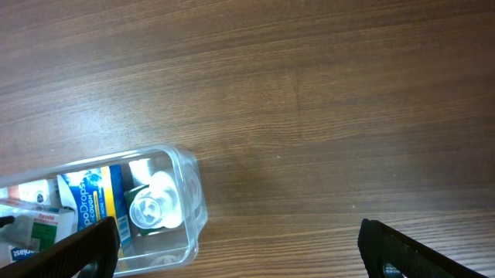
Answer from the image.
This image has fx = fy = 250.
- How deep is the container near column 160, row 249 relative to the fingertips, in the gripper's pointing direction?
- 19.2 cm from the fingertips.
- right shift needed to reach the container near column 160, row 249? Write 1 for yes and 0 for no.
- 0
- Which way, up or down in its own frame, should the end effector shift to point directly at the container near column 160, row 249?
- It's down.
